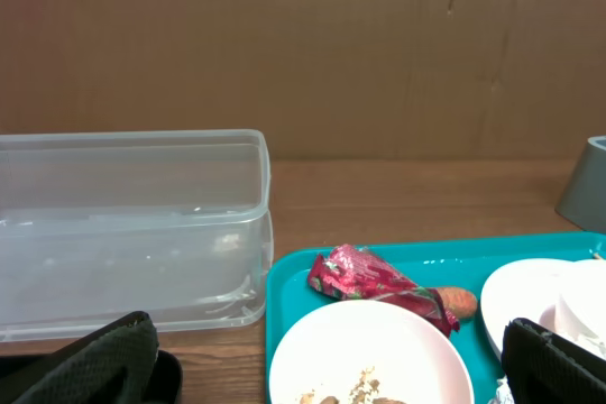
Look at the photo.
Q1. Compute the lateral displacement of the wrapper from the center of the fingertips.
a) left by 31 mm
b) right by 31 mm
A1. b

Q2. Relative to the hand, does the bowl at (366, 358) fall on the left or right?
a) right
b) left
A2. a

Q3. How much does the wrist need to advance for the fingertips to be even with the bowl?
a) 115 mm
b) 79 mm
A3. a

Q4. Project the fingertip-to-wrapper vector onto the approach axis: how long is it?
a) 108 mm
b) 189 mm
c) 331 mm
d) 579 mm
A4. b

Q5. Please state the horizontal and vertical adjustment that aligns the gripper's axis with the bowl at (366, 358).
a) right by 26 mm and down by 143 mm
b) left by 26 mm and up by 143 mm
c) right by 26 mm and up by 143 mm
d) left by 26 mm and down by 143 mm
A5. a

